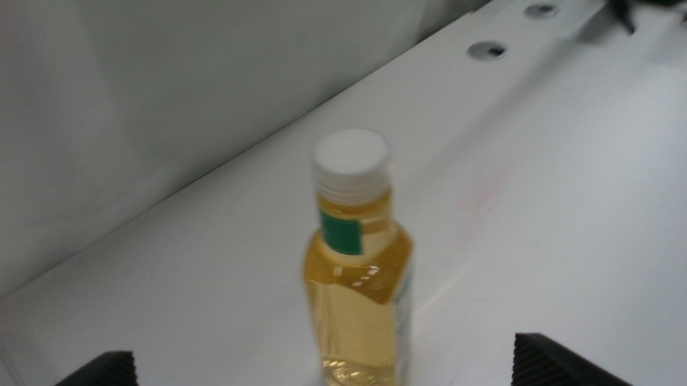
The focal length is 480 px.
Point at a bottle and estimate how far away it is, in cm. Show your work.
Location: (359, 262)
Edges: (305, 257), (410, 257)
Span in pixels = 410 - 305 = 105 px
Physical span ~ 5.7 cm
Distance from the camera = focal length * physical span / span in pixels = 480 * 5.7 / 105 = 26.1 cm
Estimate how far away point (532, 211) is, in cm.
42.5
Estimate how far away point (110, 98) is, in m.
0.39
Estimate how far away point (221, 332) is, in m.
0.39
